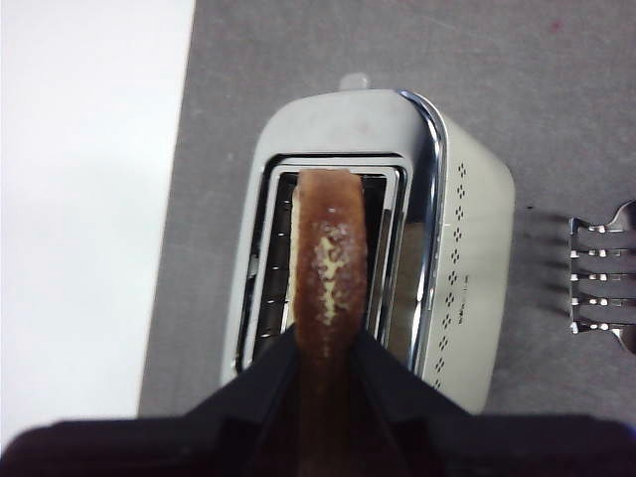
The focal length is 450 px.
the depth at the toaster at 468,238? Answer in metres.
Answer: 0.294
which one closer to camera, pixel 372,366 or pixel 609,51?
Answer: pixel 372,366
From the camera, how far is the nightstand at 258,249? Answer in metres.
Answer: no nightstand in view
